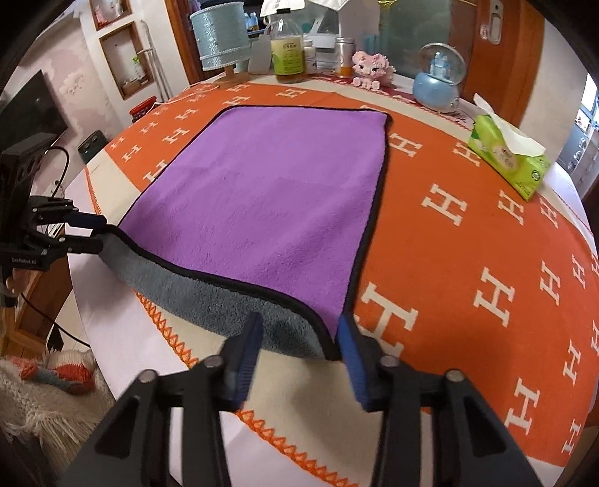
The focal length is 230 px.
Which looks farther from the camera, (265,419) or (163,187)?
(163,187)

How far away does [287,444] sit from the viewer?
0.12 meters

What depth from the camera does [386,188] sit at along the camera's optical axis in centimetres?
21.8

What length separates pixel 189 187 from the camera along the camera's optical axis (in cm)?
24.1

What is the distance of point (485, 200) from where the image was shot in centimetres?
20.4

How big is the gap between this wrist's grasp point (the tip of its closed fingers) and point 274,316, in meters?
0.02

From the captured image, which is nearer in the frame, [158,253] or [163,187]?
[158,253]

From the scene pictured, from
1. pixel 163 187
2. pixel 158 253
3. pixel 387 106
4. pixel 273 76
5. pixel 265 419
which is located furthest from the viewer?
pixel 273 76

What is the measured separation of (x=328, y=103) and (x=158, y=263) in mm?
364

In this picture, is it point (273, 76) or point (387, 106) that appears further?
point (273, 76)

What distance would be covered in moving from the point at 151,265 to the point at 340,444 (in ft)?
0.69

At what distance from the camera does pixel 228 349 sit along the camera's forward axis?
0.271 ft

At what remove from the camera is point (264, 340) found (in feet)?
0.46

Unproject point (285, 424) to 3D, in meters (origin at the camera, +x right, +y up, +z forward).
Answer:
(-0.010, -0.112, 0.124)

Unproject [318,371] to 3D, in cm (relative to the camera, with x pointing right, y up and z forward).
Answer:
(1.3, -7.7, 14.2)

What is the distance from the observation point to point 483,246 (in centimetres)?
17.5

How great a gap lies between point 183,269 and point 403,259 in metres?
0.18

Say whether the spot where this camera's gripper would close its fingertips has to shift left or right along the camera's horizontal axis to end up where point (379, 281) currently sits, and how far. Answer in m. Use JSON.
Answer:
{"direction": "right", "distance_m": 0.060}

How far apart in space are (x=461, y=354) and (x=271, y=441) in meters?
0.15

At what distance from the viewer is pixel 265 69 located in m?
0.48

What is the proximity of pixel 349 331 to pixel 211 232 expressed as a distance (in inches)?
6.33

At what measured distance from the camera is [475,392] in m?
0.05

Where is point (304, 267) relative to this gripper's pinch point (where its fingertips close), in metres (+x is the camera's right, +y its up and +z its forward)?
(0.002, 0.029, 0.048)

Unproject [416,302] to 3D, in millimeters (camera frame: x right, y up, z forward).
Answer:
(89, -34, 158)

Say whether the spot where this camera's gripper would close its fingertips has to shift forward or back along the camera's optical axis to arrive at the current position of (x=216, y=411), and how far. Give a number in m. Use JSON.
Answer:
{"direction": "back", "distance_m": 0.076}

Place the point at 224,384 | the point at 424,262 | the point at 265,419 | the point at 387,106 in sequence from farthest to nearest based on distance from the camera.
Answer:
the point at 387,106 > the point at 424,262 > the point at 265,419 > the point at 224,384

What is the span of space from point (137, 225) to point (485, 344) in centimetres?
37.3
